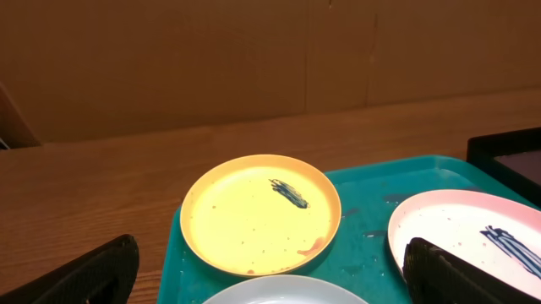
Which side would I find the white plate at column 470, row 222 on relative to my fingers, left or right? right
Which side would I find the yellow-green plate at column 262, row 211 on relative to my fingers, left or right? left
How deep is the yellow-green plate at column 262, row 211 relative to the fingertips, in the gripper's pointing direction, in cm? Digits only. 20.2
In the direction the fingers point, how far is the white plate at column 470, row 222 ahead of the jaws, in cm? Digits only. 17.1
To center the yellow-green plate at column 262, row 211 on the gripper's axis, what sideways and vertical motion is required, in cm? 1.1 left; 14.2 down
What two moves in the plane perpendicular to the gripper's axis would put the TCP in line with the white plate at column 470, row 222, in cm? 22.5 right; 13.4 down
